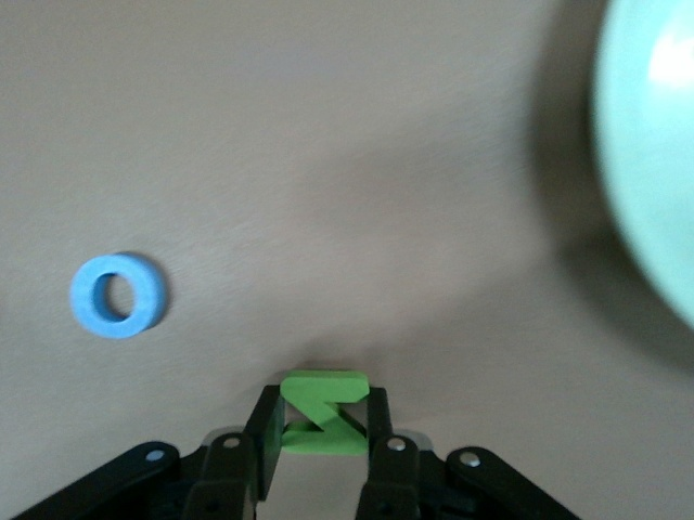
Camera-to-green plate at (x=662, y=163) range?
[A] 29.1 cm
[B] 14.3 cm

B

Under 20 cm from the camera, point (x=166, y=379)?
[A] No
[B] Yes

B

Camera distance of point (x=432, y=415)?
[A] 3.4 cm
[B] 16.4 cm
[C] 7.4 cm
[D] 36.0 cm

B

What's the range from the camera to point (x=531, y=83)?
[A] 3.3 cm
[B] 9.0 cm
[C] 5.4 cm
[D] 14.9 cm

D

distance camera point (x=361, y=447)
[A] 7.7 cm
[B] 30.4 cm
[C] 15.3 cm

C

